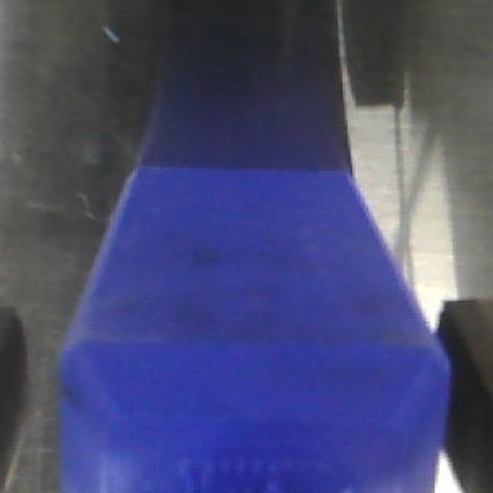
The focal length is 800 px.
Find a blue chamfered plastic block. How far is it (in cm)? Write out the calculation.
Position in the image: (256, 369)
Endpoints: (63, 358), (445, 358)
Size in the image = 445 − 63 = 382 px
Actual size ≈ 4.3 cm
Distance = focal length × actual size ÷ size in the image = 800 × 4.3 ÷ 382 = 9.0 cm
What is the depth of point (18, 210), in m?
0.152
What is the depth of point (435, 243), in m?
0.153
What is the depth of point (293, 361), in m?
0.089
